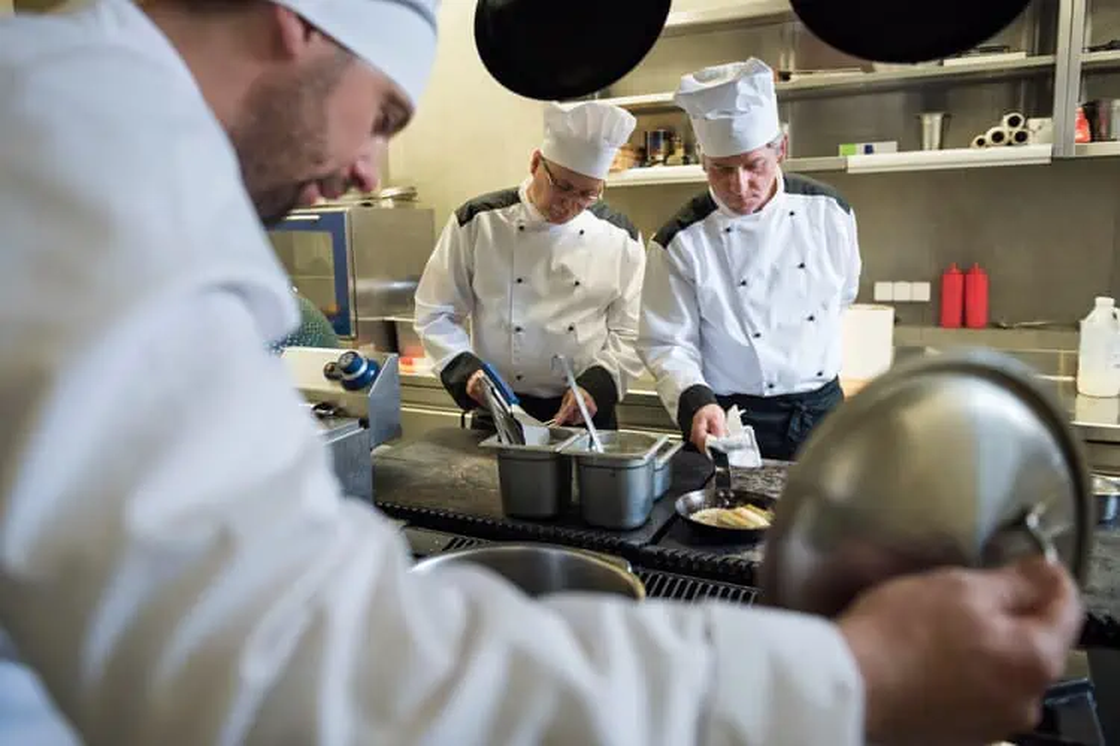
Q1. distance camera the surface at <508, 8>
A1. 1843 millimetres.

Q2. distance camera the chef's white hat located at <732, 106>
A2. 2564 millimetres.

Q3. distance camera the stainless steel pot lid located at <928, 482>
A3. 1207 millimetres.

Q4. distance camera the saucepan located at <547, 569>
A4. 1680 millimetres.

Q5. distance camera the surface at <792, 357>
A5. 2755 millimetres.

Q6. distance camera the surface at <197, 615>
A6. 1035 millimetres.

